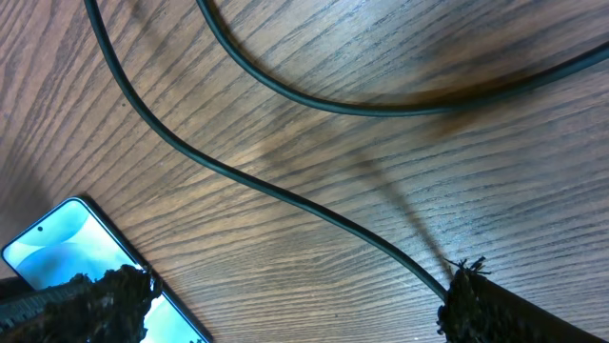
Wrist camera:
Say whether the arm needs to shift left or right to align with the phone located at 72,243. I'm going with left.
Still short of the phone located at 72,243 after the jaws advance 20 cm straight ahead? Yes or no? no
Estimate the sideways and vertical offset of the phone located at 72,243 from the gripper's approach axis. Go 17.4 cm to the left and 7.5 cm down.
